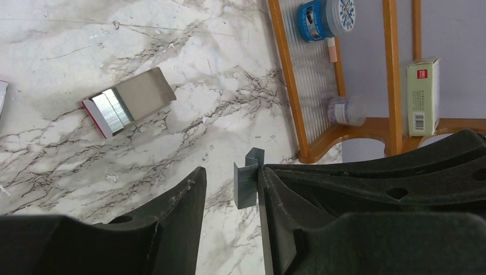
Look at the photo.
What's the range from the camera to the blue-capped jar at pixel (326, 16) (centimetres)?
About 36.4 centimetres.

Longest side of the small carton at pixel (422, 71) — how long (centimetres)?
About 11.6 centimetres.

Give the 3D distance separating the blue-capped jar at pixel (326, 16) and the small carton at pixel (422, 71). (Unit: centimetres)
About 16.0 centimetres.

